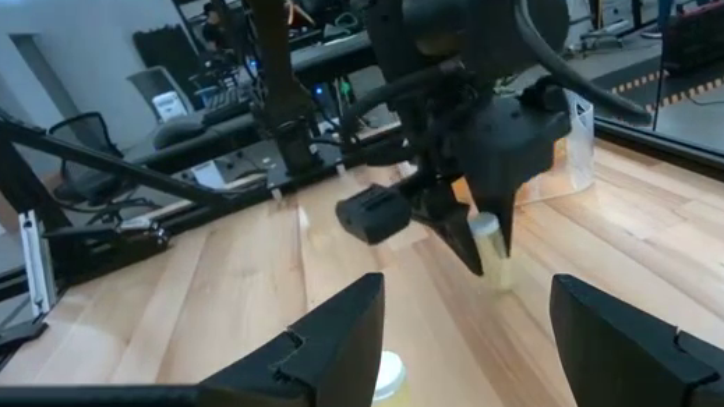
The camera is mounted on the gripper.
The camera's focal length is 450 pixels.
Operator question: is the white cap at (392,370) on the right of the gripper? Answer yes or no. No.
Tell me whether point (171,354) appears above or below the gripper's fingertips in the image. In the image, point (171,354) is below the gripper's fingertips.
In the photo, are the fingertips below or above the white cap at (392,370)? In the photo, the fingertips are above the white cap at (392,370).
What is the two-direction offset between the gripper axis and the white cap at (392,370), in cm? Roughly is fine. It's 3 cm to the left and 10 cm down in the gripper's frame.
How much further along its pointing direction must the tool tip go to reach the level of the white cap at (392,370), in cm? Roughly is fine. Close to 10 cm.
